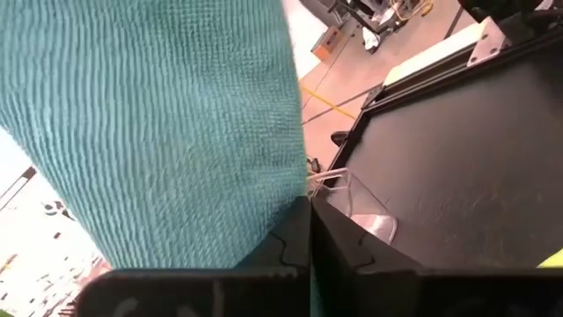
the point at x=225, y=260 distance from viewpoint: 0.10 meters
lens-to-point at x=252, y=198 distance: 0.11 meters
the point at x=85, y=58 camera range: 0.09 meters
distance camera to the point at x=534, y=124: 0.32 meters
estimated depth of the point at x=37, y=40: 0.08 meters
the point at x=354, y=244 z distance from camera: 0.07 meters
